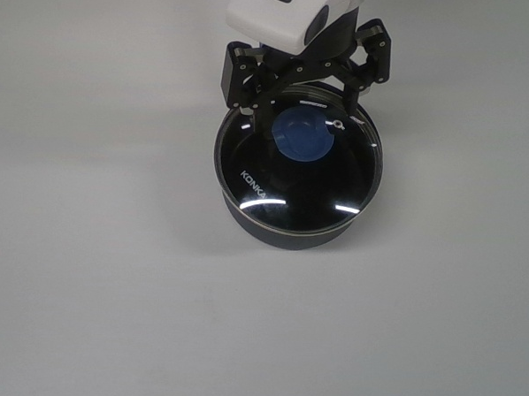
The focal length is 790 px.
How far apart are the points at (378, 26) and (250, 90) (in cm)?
12.6
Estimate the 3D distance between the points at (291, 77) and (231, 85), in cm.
5.2
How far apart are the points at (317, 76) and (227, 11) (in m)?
0.15
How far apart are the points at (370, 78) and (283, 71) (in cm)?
9.2
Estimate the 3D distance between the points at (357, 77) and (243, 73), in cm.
11.1
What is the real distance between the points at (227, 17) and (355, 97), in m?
0.20
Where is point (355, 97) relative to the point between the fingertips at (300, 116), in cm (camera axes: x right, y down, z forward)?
5.0, -1.7, -2.1
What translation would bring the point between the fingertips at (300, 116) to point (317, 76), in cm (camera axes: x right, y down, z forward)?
1.1, -3.5, -5.7
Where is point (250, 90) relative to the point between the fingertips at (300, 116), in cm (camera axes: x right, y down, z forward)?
-4.8, -2.3, -4.5
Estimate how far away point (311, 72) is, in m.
0.69
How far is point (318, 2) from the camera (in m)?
0.56
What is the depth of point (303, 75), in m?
0.69
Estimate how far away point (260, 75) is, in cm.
70.1
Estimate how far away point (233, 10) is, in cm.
56.8
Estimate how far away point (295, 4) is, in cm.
56.1
